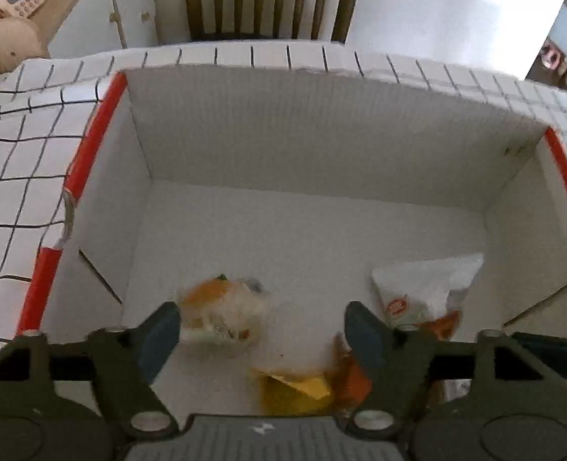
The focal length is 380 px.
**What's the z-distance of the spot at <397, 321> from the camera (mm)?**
220 millimetres.

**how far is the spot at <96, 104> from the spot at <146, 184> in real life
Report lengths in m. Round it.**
0.13 metres.

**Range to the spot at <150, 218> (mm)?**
251 millimetres.

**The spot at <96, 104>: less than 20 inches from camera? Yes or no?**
Yes.

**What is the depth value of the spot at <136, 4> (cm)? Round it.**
67 centimetres.

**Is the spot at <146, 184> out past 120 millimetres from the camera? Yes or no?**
Yes.

